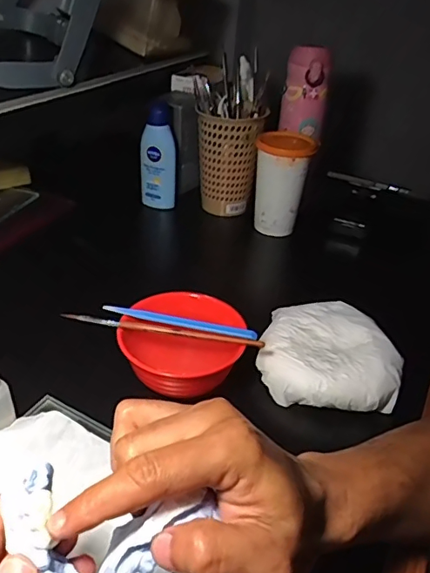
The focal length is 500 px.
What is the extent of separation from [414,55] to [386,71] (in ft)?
0.274

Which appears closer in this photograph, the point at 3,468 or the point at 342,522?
the point at 342,522

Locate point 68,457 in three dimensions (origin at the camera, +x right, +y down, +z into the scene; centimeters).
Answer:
(-10.8, 12.6, 36.5)

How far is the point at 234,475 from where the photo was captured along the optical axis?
227 mm

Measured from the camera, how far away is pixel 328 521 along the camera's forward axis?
0.263 metres

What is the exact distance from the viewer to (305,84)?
648mm

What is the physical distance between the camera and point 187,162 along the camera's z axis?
75.4 cm

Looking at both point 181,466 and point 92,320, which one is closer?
point 181,466

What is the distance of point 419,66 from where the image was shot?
90.7cm

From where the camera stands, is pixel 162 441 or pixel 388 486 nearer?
pixel 162 441

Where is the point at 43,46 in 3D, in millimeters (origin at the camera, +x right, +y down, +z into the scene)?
(-232, -326, 671)

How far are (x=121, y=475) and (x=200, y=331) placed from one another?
0.715 ft

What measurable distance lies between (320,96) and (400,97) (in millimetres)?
441

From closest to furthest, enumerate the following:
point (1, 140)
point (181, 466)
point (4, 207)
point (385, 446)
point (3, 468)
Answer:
point (181, 466) < point (385, 446) < point (3, 468) < point (4, 207) < point (1, 140)

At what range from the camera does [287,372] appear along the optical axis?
0.430m

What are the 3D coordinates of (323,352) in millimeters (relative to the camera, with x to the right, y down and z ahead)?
(96, 58, 444)

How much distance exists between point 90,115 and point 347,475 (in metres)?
0.696

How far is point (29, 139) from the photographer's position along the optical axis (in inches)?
31.34

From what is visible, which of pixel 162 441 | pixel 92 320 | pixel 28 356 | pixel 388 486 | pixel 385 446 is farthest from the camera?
pixel 28 356

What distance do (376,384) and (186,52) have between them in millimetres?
601

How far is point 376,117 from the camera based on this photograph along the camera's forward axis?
3.286 feet

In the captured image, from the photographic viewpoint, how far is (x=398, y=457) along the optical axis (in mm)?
307

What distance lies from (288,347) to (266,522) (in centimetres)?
23.0
